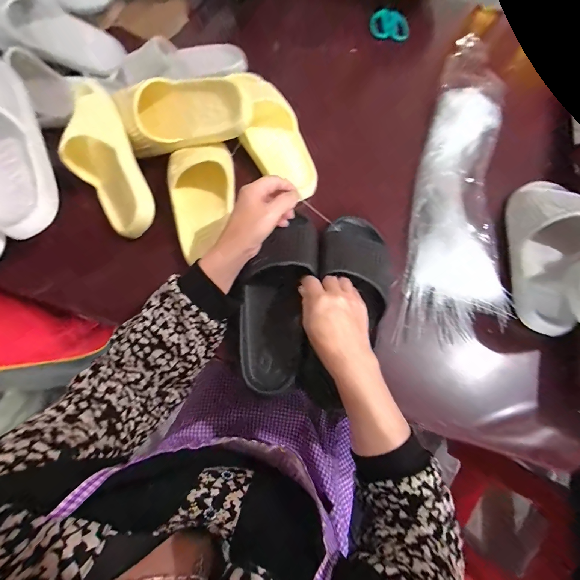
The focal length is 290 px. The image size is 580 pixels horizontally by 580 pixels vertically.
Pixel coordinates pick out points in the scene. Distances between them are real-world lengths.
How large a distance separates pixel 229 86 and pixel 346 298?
36.0cm

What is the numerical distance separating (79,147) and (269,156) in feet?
0.92

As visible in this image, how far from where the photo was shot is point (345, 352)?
335 millimetres

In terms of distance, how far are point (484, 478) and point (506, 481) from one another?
0.237 feet

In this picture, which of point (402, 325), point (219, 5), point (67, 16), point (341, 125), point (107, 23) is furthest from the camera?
point (341, 125)

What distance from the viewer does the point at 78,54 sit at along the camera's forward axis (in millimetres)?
613

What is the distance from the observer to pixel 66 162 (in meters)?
0.43

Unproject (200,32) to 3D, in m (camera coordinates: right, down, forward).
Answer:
(-0.235, -0.675, 0.771)

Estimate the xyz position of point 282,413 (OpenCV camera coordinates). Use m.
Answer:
(-0.015, 0.242, 0.578)

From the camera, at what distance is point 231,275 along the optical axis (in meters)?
0.38

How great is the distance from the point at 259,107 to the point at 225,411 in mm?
537

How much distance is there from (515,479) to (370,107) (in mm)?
1202

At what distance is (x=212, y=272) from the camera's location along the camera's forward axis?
1.203ft

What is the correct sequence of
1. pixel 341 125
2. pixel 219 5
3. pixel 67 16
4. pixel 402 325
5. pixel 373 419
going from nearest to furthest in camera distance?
pixel 373 419 < pixel 402 325 < pixel 67 16 < pixel 219 5 < pixel 341 125

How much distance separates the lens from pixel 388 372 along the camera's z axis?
0.42m

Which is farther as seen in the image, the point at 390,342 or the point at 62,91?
the point at 62,91

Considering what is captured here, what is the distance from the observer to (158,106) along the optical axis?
1.568 ft

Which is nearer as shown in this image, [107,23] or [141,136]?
[141,136]

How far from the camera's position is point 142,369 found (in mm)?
343

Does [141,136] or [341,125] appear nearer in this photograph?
[141,136]

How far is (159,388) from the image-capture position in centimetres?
35.6

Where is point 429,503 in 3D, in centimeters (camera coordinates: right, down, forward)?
(14.3, 21.8, 30.1)

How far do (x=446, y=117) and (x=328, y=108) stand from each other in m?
0.54
